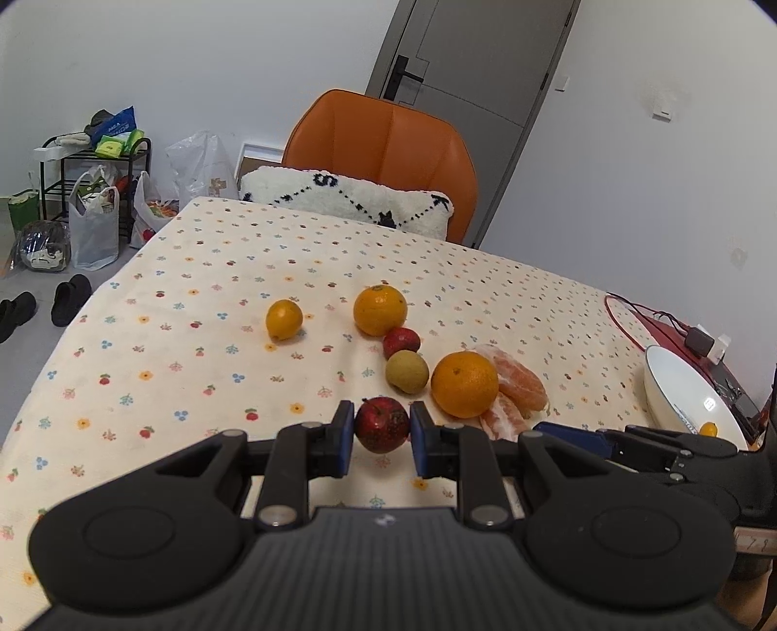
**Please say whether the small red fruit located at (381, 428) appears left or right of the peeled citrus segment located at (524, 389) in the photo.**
left

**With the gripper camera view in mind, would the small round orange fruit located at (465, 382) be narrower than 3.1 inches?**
Yes

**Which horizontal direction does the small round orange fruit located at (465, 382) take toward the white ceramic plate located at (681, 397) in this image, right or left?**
right

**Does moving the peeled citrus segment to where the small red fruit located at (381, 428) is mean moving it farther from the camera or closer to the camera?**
closer

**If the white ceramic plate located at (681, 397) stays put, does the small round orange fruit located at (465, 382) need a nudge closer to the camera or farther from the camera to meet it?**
farther

